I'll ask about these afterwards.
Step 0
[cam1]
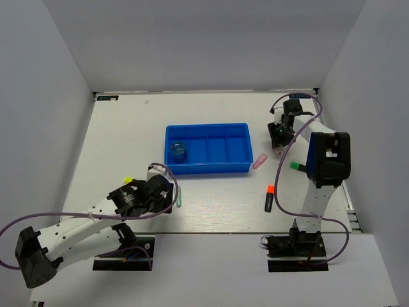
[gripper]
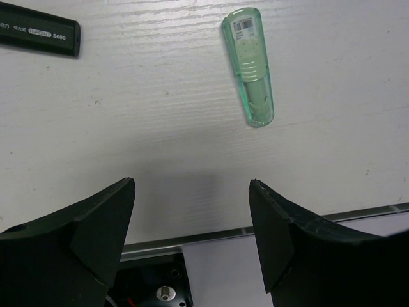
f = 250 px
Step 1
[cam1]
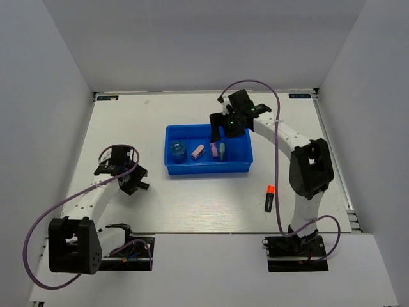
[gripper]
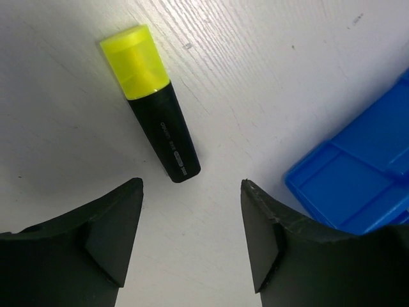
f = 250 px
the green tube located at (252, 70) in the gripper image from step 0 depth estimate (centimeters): 18.4
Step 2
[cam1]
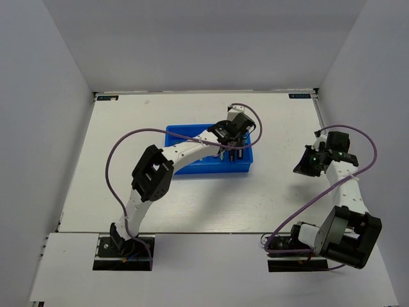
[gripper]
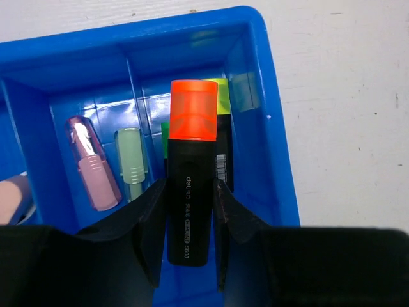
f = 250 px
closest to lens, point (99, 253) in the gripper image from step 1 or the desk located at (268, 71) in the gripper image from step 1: point (99, 253) in the gripper image from step 1
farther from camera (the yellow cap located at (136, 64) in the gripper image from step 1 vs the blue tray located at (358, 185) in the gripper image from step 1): blue tray
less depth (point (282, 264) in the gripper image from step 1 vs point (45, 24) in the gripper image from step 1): point (282, 264) in the gripper image from step 1
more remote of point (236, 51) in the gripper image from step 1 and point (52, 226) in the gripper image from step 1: point (236, 51) in the gripper image from step 1
